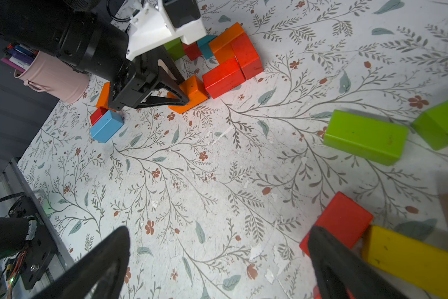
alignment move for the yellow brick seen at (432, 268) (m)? Right 0.147 m, down 0.050 m
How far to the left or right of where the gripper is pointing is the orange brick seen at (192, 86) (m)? Left 0.049 m
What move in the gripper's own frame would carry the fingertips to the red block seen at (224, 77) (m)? Right 0.000 m, up 0.033 m, forward 0.218 m
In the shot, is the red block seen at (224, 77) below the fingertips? No
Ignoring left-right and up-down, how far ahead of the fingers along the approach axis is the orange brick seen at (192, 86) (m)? ~0.231 m
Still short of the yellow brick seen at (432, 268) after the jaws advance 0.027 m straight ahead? No
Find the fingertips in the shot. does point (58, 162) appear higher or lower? Higher
